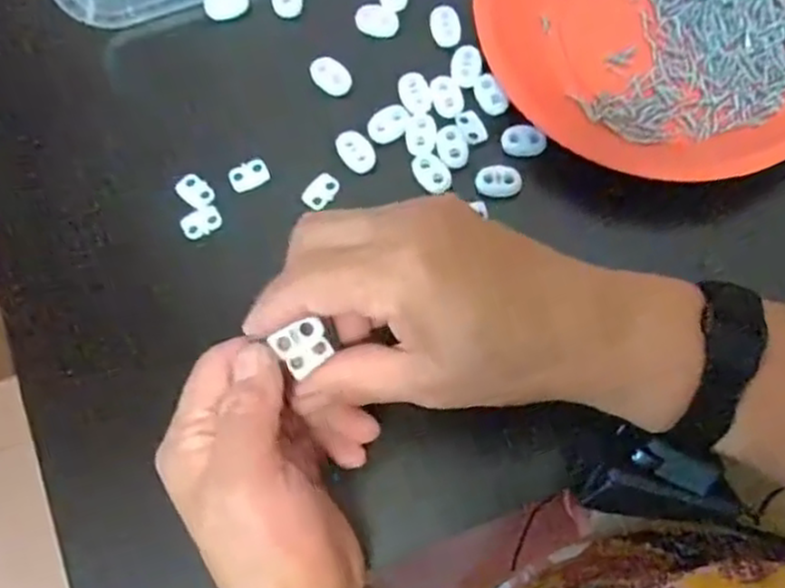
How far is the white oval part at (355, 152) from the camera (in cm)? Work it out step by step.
Opposite edges: (343, 132), (369, 172)
Real size: about 2.4 cm
Size in the image = sqrt((369 - 343)^2 + (172 - 132)^2) = 48 px
Focal length: about 720 px
Distance = focal length * real size / size in the image = 720 * 2.4 / 48 = 36.0 cm
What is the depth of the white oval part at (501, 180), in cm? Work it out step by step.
Opposite edges: (474, 182), (522, 182)
Real size: about 2.4 cm
Size in the image = 522 - 474 = 48 px
Distance = focal length * real size / size in the image = 720 * 2.4 / 48 = 36.0 cm
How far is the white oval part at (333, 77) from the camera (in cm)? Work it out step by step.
Opposite edges: (311, 62), (350, 91)
Real size: about 2.5 cm
Size in the image = sqrt((350 - 311)^2 + (91 - 62)^2) = 49 px
Distance = focal length * real size / size in the image = 720 * 2.5 / 49 = 36.7 cm
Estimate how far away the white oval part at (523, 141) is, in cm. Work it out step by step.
Opposite edges: (500, 141), (547, 141)
Real size: about 2.4 cm
Size in the image = 547 - 500 = 47 px
Distance = focal length * real size / size in the image = 720 * 2.4 / 47 = 36.8 cm
